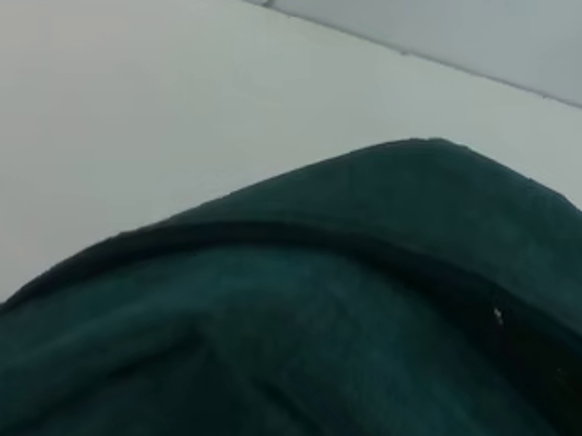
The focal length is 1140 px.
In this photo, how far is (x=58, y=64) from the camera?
390 mm

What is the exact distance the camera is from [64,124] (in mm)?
378

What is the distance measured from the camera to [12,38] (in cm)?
38.1

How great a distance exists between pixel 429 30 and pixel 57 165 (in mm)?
249

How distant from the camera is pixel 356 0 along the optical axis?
0.518m

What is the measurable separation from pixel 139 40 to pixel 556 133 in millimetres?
299

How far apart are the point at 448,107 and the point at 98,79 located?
0.224 metres

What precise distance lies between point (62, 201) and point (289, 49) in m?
0.167

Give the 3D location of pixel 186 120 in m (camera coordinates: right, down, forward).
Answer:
(-0.039, -0.036, 0.423)

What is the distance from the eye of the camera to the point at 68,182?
0.366 meters

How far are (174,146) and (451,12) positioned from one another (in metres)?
0.195

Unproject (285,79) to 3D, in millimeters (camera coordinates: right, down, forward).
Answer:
(-2, -59, 482)

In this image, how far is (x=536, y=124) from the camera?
631mm

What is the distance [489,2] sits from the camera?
54.9 centimetres

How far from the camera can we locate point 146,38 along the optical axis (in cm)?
43.1

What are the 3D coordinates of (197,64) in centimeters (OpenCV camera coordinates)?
(-3.6, -6.0, 44.4)

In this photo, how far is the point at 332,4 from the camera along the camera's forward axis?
51.5cm
